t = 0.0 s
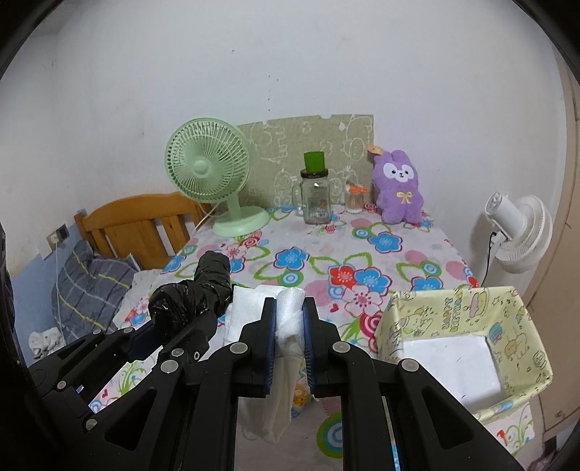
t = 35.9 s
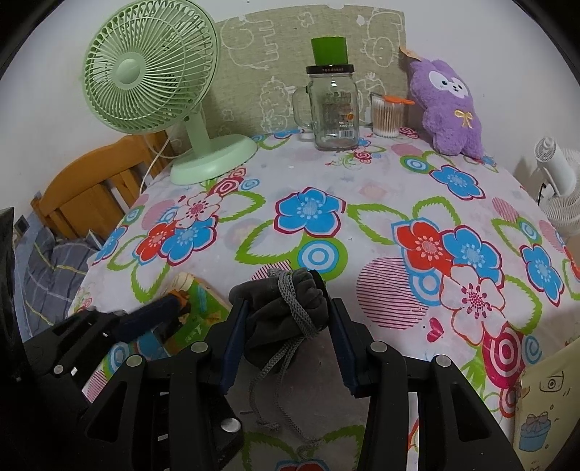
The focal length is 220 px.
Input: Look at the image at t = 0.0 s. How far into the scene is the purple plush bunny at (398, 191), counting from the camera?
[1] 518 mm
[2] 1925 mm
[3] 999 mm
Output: 1
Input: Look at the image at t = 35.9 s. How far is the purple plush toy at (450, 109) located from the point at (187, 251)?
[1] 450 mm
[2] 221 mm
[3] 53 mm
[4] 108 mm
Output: 1
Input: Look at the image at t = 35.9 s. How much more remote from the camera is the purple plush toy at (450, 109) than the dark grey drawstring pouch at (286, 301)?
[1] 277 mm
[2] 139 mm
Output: 2
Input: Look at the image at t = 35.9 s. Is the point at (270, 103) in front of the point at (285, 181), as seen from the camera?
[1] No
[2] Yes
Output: 1
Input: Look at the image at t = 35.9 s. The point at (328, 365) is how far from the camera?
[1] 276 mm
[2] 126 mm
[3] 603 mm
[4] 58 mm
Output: 2
